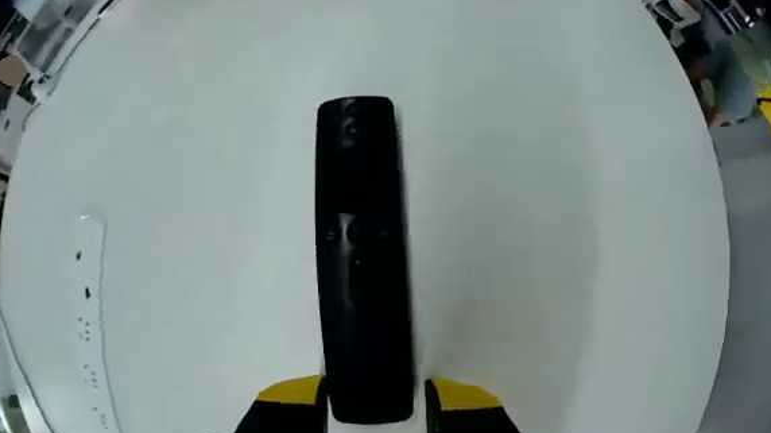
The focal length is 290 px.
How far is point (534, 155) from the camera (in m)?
0.133
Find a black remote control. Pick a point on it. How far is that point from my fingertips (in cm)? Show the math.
Where the fingertips would meet: at (376, 346), depth ≈ 12.4 cm
Black remote control: at (361, 263), depth ≈ 11.0 cm
Forward = object depth - fingertip depth = 11.0 - 12.4 = -1.4 cm
Right of the fingertips ≈ -0.5 cm
Down from the fingertips ≈ -4.0 cm
Total distance = sqrt(forward^2 + right^2 + down^2) = sqrt((-1.4)^2 + (-0.5)^2 + (-4.0)^2) = 4.3 cm
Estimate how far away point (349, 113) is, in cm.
11.7
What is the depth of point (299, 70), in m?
0.141
